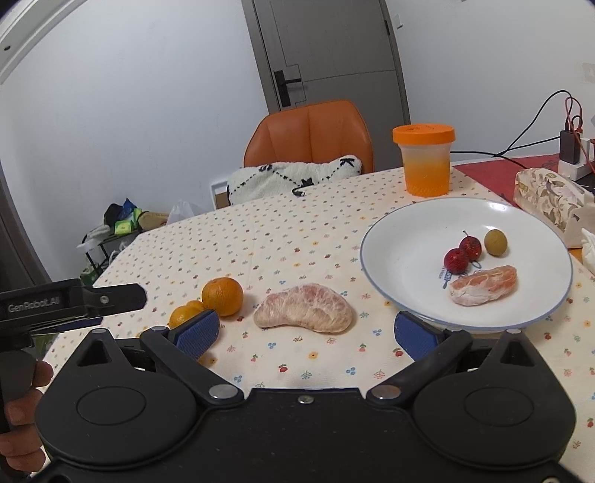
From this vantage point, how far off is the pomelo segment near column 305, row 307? roughly 23.8 centimeters
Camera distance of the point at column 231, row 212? roughly 53.7 centimeters
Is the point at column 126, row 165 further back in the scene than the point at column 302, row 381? yep
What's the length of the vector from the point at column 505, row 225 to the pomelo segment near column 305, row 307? roughly 23.5 centimeters
